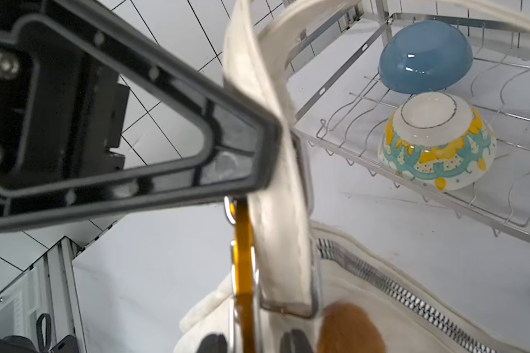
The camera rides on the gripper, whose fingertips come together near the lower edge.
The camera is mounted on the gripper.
Operator check: the blue bowl at pixel (427,59) left or right of TCP?
Right
Would the blue bowl at pixel (427,59) remain out ahead of the end effector after it moves 30cm forward?
Yes
